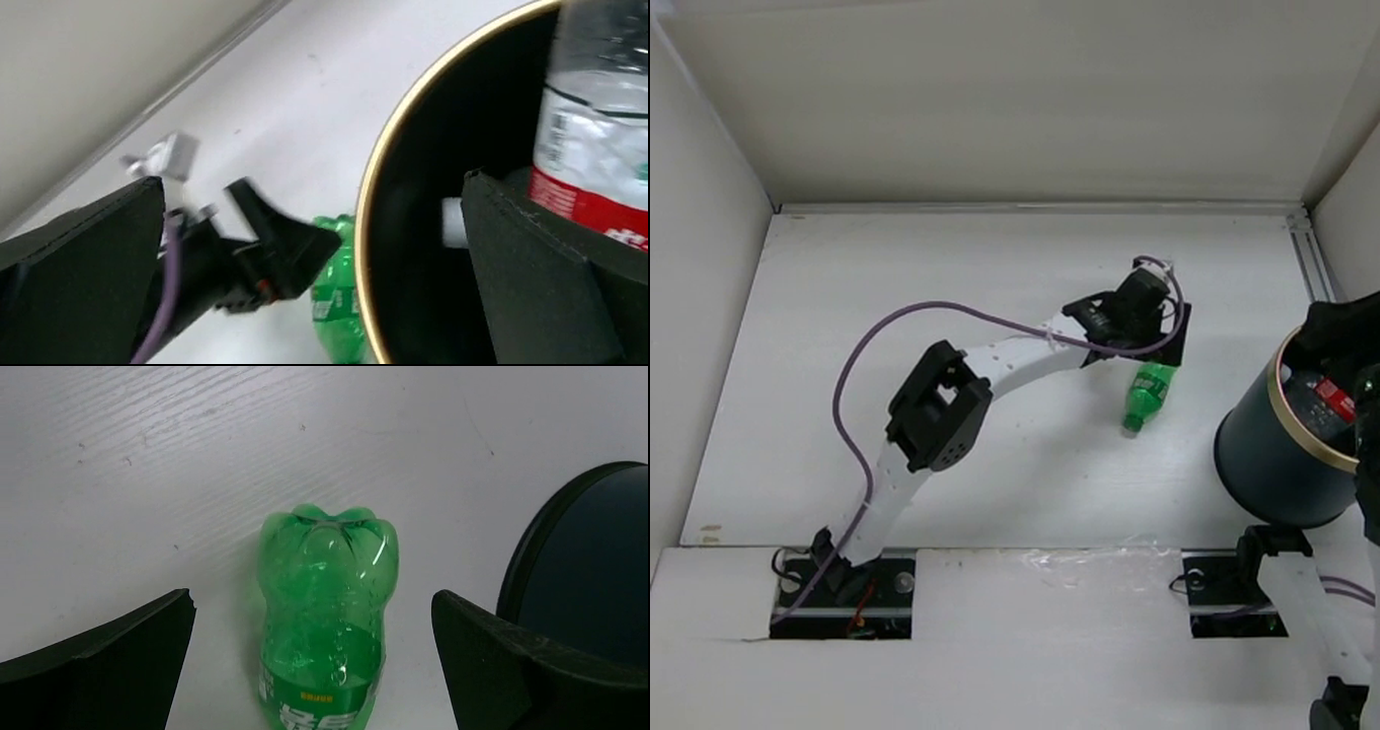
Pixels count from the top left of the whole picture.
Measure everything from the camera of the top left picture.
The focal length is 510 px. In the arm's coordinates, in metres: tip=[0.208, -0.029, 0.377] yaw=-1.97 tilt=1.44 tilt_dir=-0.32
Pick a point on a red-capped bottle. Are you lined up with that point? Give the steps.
Red-capped bottle: at (638, 128)
Spot straight below the gripper: (557, 334)
Gap right in the image ≈ 0.087 m
Gap up in the image ≈ 0.023 m
Image right, in the arm's axes = (cos(yaw), sin(yaw)) = (cos(-1.97), sin(-1.97)) = (-0.389, -0.921)
Image up, in the arm's axes = (-sin(yaw), cos(yaw)) = (0.921, -0.389)
Move = gap right * image right + gap up * image up = 0.087 * (-0.389, -0.921) + 0.023 * (0.921, -0.389) = (-0.013, -0.089) m
Goal = tip + move = (0.208, -0.029) + (-0.013, -0.089) = (0.195, -0.118) m
Length of the move = sqrt((-0.013)^2 + (-0.089)^2) = 0.090 m
Lined up (within 0.02 m)? 0.090 >= 0.02, so no
